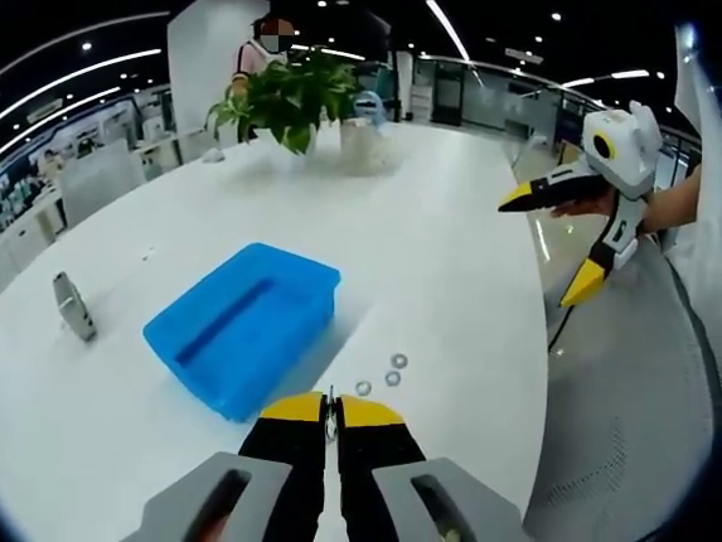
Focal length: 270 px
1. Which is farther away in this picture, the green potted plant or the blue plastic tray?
the green potted plant
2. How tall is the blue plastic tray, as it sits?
50 mm
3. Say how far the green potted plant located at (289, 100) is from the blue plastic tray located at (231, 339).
478 mm
